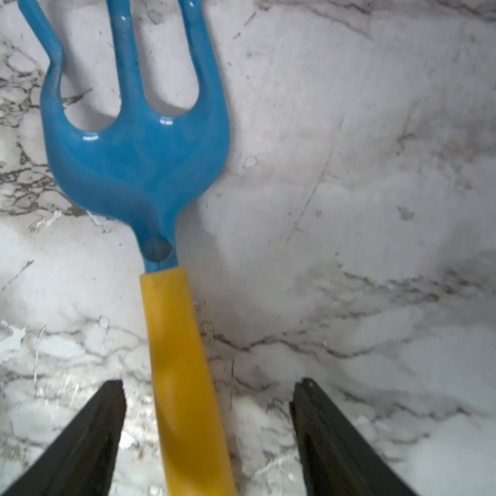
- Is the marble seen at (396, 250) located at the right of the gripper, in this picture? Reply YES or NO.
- YES
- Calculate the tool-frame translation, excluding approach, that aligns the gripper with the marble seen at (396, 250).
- Aligning the claw with the marble seen at (396, 250) in the gripper's frame takes 7.5 cm right and 3.5 cm up.
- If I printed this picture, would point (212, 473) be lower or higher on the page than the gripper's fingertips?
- In the picture, point (212, 473) appears lower than the gripper's fingertips.
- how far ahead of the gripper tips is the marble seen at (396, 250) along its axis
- The gripper's remaining advance to be level with the marble seen at (396, 250) is 3.6 cm.
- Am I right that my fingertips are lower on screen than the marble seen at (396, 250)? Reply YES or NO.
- YES.
